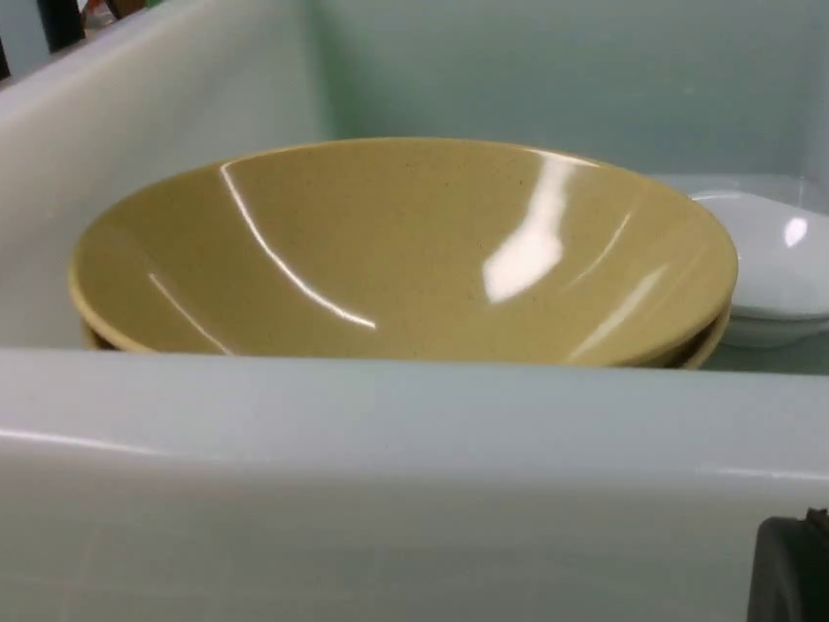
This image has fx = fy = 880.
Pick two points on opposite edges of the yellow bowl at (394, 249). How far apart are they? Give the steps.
Physical size ≈ 22.1 cm
Opposite edges: (81, 239), (735, 258)
Size in the image = √((735 - 81)² + (258 - 239)²) = 654 px
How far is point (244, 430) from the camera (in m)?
0.15
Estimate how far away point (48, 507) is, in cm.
16.0
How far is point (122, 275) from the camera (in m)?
0.30
